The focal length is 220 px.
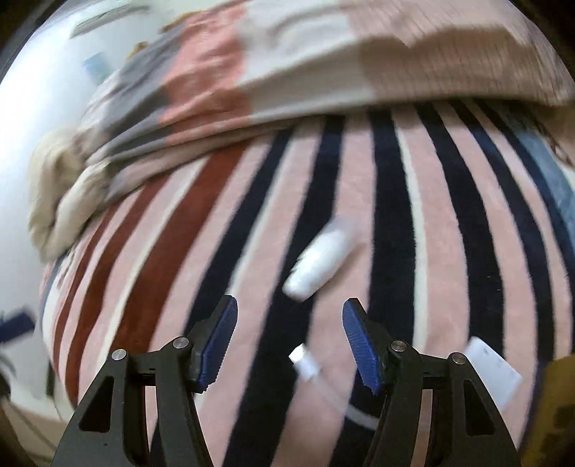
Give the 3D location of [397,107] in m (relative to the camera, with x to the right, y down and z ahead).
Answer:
(0.162, -0.201, 0.247)

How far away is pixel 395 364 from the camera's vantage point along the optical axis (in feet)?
0.216

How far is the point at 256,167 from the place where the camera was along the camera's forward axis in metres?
0.253

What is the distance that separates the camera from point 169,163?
12.82 inches

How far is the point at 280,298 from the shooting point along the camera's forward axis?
0.489 feet

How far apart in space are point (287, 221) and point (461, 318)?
0.153 meters

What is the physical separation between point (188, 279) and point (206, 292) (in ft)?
0.092

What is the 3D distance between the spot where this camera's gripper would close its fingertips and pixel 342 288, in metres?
0.037

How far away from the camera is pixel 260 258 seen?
0.571 ft

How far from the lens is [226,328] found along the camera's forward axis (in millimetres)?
94

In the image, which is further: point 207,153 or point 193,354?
point 207,153

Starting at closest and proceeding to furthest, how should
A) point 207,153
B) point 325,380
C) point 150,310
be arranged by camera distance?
point 325,380 < point 150,310 < point 207,153

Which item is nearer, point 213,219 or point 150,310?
point 150,310

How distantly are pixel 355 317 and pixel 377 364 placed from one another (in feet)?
0.099

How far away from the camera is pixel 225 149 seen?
31.0cm

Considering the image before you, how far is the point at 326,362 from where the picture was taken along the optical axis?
0.116 meters

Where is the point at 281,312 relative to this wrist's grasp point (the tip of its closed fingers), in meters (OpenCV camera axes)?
(-0.004, 0.008, 0.013)

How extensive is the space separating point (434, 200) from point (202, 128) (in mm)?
312

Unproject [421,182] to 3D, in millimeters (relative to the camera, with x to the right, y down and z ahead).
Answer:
(119, -56, 164)

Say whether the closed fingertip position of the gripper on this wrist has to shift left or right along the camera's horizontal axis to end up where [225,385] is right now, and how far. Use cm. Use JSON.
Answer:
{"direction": "left", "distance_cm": 4.2}

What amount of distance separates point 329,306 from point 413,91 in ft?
0.840

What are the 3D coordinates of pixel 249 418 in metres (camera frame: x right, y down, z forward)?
(-0.023, 0.109, 0.107)

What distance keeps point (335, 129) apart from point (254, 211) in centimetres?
15.5

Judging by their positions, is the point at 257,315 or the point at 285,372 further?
the point at 257,315

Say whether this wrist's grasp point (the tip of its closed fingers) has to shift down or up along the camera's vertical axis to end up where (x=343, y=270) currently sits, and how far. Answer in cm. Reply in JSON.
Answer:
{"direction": "up", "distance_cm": 1.9}

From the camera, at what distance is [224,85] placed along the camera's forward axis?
0.239m

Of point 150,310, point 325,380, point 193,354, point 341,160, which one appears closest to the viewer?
point 193,354
